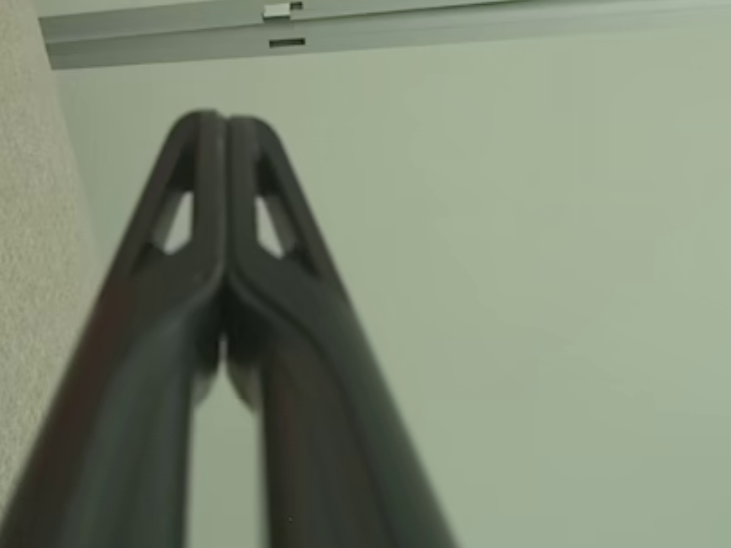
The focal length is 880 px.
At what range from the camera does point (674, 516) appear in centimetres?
132.4

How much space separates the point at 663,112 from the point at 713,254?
0.20m

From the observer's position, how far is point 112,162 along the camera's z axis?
0.87 metres

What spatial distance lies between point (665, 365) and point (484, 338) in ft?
0.70

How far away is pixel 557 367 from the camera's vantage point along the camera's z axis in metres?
1.11

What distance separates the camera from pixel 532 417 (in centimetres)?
117.2

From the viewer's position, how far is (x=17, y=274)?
1.064ft

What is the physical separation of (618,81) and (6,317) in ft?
2.22

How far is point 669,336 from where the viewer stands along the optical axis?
3.564 ft

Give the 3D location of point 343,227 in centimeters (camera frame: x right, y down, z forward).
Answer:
(-2.3, -5.0, 94.6)

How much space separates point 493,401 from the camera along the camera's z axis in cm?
114.7

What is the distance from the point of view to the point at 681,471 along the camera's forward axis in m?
1.26

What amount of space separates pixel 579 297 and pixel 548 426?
0.22 meters

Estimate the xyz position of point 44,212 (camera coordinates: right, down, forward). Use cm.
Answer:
(-13.5, -2.4, 35.8)

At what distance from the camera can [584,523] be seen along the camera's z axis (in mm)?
1325

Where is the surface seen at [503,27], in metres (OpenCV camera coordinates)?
(0.125, -0.222, 0.797)
